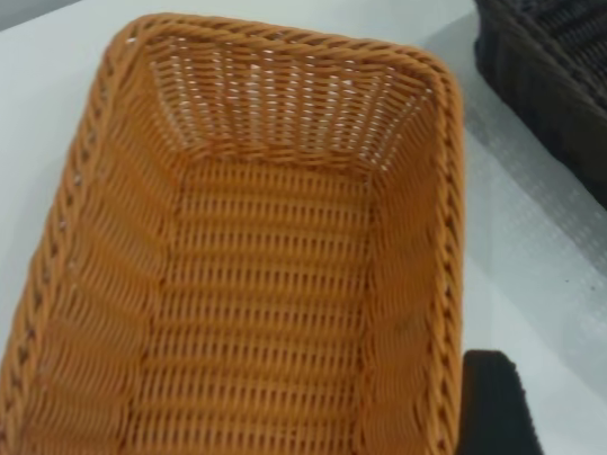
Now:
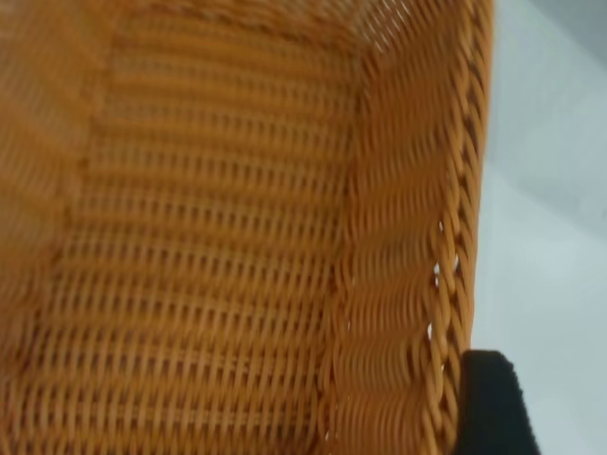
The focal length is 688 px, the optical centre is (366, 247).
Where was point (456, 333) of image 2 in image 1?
[448, 386]
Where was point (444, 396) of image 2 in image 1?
[441, 438]
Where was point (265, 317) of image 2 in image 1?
[306, 393]
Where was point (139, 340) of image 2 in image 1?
[208, 417]
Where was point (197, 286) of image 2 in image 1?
[252, 372]
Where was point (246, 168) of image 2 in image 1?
[285, 274]
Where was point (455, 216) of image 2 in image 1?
[443, 295]
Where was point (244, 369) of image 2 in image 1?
[292, 437]
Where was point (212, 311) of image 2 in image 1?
[264, 391]
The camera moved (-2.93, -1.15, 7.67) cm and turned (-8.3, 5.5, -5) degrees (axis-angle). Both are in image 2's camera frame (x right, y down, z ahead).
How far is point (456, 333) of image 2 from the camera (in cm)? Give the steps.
Match in image 1: (448, 386)
Lens distortion: small
With the camera's turn undone = (448, 386) rotated by (8.3, -5.5, 5) degrees = (373, 288)
Disparity in x = 373 - 456 = -83 px
Pixels from centre = 373 - 366 = 7 px
Depth = (focal length · move right - pixels from centre · move ahead) / disparity = (688 · (-2.93) - 7 · 7.67) / (-83) = (-2015.84 - 53.69) / (-83) = -2069.53 / (-83) = 24.9 cm
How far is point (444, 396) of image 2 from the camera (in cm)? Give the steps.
Match in image 1: (441, 438)
Lens distortion: small
With the camera's turn undone = (441, 438) rotated by (8.3, -5.5, 5) degrees = (361, 336)
Disparity in x = 361 - 444 = -83 px
Pixels from centre = 361 - 366 = -5 px
Depth = (focal length · move right - pixels from centre · move ahead) / disparity = (688 · (-2.93) - (-5) · 7.67) / (-83) = (-2015.84 - (-38.35)) / (-83) = -1977.49 / (-83) = 23.8 cm
